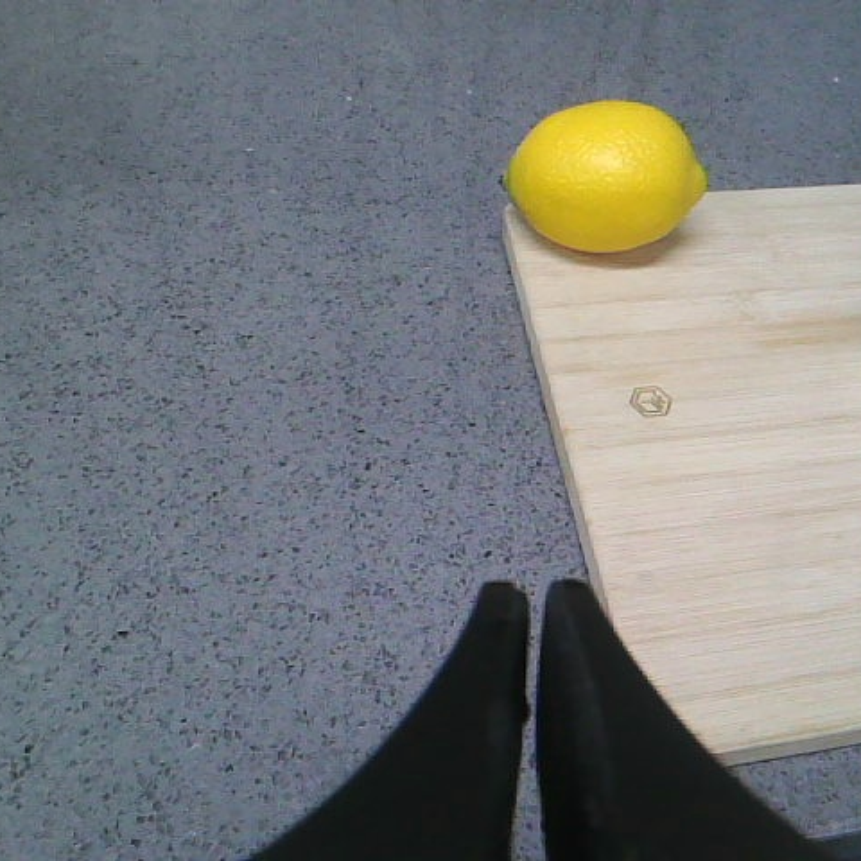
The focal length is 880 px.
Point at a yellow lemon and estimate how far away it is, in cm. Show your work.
Pixel: (605, 174)
Opposite edges: (525, 216), (685, 136)
Apparent size = √((685 − 525)² + (216 − 136)²) = 179 px
Physical size ≈ 7.8 cm
Distance = focal length × physical size ÷ apparent size = 880 × 7.8 ÷ 179 = 38.3 cm
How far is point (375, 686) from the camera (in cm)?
29.4
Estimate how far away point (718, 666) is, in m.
0.29
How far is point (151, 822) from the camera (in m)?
0.26
